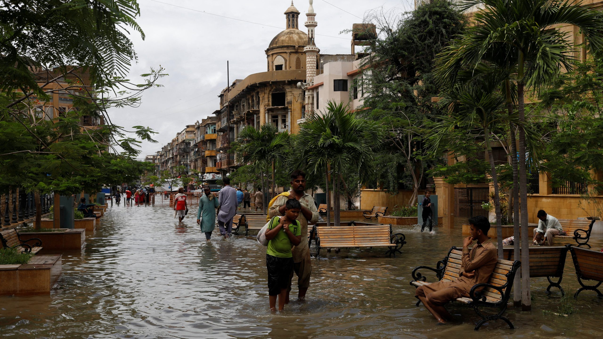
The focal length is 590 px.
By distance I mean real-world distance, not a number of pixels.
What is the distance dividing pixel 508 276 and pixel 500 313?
46cm

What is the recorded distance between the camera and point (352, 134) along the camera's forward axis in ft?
49.4

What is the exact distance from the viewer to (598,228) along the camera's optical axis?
21062mm

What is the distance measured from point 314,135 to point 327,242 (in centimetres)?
283

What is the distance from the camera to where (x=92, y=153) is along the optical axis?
653 inches

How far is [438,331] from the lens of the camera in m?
6.89

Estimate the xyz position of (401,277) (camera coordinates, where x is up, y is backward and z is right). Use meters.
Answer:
(-2.09, -11.29, 1.93)

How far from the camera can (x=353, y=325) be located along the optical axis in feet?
24.0

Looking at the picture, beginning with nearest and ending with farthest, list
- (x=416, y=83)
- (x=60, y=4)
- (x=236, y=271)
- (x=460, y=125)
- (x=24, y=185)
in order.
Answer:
1. (x=60, y=4)
2. (x=460, y=125)
3. (x=236, y=271)
4. (x=24, y=185)
5. (x=416, y=83)

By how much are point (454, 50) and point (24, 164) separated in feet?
20.9

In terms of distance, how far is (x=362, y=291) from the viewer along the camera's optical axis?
977 centimetres

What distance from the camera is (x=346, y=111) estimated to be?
16.0 m

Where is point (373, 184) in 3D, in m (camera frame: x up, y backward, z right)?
(-0.98, -37.81, 4.65)

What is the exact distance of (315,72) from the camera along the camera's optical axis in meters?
59.0

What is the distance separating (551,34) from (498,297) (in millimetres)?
3326

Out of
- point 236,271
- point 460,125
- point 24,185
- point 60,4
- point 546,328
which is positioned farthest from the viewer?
point 24,185

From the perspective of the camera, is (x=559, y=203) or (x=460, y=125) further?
(x=559, y=203)

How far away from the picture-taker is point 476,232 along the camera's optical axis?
744 centimetres

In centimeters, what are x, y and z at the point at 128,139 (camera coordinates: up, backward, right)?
(80, -1579, -466)

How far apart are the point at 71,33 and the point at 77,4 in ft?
2.47

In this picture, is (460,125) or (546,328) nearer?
(546,328)

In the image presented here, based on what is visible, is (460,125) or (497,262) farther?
(460,125)

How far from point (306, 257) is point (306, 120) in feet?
27.3
